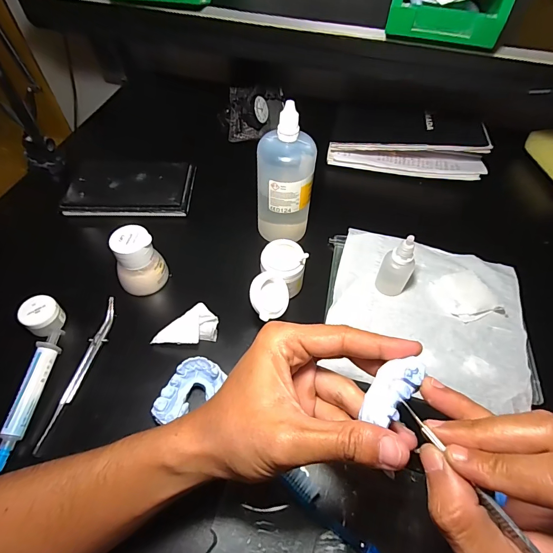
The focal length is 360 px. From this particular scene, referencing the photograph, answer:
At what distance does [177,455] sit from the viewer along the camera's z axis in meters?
0.208

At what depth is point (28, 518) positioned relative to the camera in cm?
20.1

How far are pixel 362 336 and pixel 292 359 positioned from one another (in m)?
0.045

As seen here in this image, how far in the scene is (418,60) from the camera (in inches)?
20.12

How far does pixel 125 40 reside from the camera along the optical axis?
60.1cm

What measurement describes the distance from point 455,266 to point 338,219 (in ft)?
0.676

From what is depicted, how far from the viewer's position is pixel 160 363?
1.134 feet

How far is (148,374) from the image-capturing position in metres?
0.339

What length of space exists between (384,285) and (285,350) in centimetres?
19.6

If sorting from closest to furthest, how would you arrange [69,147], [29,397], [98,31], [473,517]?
[473,517] → [29,397] → [69,147] → [98,31]

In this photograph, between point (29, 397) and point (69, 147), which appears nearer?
point (29, 397)

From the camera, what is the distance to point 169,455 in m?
0.209

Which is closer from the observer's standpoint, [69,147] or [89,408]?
[89,408]

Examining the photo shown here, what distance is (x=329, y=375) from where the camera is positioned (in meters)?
0.238

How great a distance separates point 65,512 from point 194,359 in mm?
133

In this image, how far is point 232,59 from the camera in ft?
2.080

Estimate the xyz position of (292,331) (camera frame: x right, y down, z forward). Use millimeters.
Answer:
(10, 34, 223)

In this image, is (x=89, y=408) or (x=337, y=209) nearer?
(x=89, y=408)

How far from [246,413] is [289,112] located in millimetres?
259

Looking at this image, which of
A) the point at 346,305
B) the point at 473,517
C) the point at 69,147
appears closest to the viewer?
the point at 473,517

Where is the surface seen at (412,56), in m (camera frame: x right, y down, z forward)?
(0.193, -0.312, 0.510)

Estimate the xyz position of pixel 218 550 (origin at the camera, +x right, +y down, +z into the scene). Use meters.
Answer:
(-0.041, 0.193, 0.253)

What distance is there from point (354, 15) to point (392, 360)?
0.517 m
